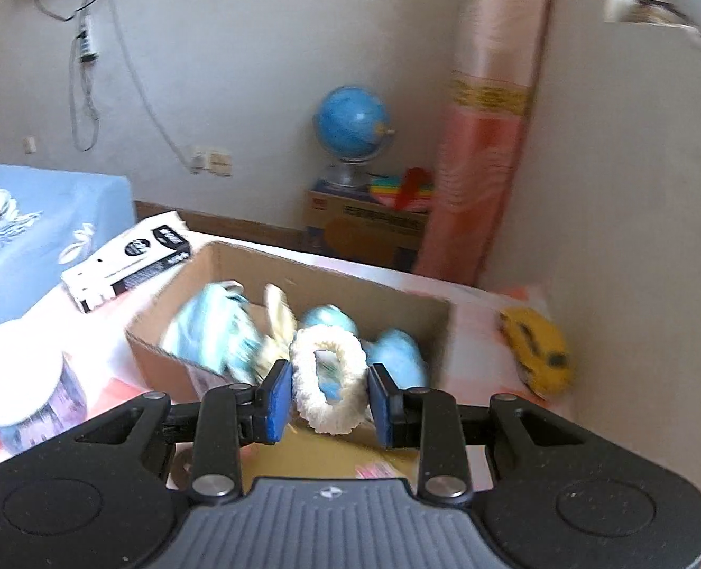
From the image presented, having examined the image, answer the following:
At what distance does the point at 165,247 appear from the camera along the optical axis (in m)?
0.426

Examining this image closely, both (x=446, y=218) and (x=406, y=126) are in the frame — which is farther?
(x=406, y=126)

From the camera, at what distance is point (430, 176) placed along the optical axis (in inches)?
45.89

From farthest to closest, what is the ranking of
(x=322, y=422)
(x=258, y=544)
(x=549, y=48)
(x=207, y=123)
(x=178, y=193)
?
(x=178, y=193) > (x=207, y=123) > (x=549, y=48) > (x=322, y=422) > (x=258, y=544)

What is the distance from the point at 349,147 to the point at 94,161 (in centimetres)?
117.8

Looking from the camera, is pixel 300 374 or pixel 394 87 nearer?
pixel 300 374

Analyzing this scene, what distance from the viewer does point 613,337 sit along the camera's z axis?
0.295 m

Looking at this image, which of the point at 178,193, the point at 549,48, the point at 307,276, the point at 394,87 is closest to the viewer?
the point at 307,276

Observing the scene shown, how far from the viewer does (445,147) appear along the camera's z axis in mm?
784

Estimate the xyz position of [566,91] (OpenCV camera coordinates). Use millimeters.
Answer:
(332, -291, 482)

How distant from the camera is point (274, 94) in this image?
1118mm

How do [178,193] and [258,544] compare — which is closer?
[258,544]

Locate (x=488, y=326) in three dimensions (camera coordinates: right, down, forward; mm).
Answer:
(150, 45, 410)

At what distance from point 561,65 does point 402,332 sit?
52.2 cm

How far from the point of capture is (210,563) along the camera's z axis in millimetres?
39

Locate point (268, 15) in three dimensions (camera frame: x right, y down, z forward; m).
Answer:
(-0.238, -0.809, 0.967)

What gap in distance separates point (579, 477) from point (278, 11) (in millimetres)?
1262

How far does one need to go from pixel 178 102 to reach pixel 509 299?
1256 mm

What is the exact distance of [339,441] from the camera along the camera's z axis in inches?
8.83

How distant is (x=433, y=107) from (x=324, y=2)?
17.81 inches

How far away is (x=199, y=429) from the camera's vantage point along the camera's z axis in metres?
0.073

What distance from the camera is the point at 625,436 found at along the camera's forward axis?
0.235 metres

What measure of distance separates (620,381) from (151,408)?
334 millimetres
